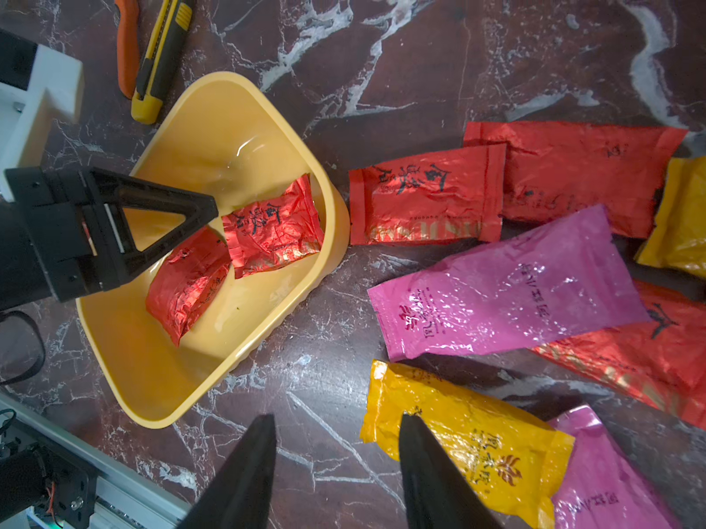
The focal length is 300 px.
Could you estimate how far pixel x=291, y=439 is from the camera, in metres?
0.259 metres

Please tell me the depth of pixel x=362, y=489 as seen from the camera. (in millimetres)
239 millimetres

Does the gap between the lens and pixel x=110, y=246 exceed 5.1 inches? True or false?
true

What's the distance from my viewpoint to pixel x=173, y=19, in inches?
10.8 inches

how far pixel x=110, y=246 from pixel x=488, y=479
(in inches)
9.9 inches

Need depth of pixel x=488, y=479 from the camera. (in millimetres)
177 millimetres

